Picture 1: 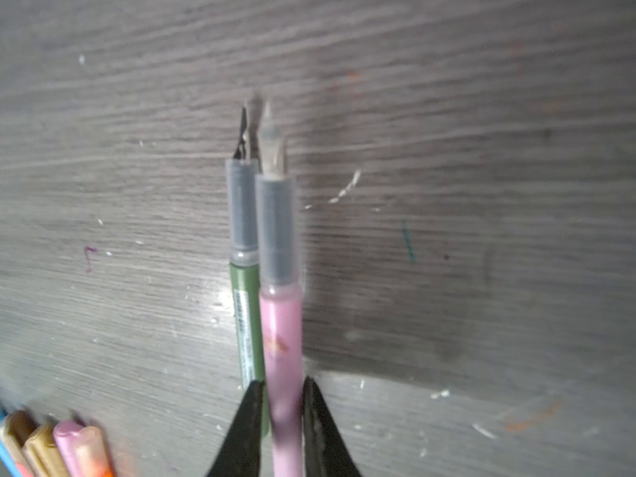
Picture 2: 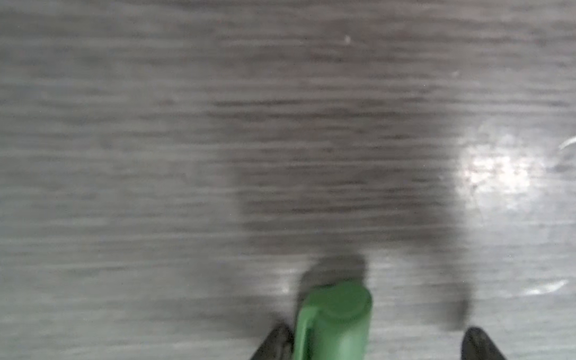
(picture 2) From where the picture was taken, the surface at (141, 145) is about 2.9 inches away.
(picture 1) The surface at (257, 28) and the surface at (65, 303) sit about 6.4 inches from each other.
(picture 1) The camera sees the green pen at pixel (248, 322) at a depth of 3.5 inches.
